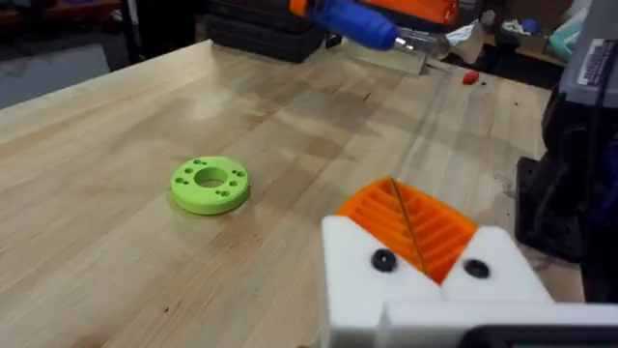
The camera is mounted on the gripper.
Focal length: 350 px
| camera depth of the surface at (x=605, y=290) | 37 cm. |
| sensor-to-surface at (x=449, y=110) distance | 68 cm. |
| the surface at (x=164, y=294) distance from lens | 31 cm. |
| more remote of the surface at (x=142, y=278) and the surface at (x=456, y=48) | The surface at (x=456, y=48). |
